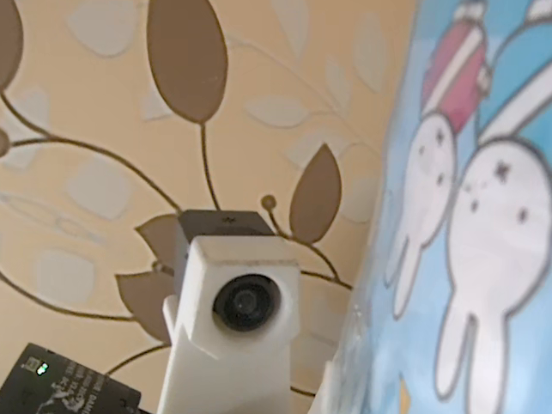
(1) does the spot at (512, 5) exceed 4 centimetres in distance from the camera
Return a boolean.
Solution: true
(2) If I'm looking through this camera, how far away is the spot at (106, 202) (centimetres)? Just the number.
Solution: 67.9
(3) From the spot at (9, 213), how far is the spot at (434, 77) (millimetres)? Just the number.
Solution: 655
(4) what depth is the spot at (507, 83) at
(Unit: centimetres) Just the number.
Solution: 6.9
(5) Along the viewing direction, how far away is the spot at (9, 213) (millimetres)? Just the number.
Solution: 670
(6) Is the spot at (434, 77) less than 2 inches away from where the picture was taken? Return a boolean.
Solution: false
